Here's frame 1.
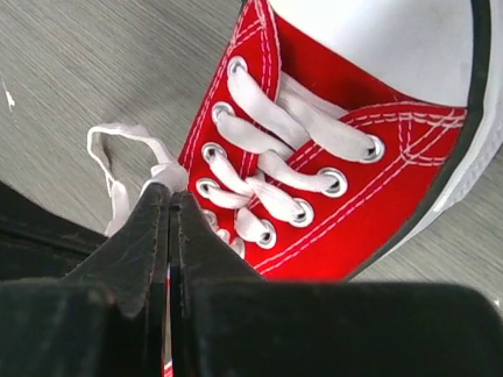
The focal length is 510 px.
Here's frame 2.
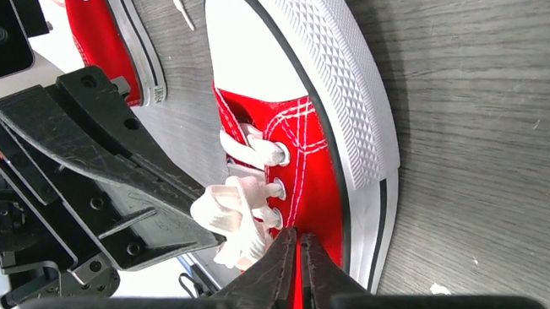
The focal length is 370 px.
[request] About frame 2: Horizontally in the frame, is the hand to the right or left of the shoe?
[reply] right
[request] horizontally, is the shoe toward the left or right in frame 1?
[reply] right
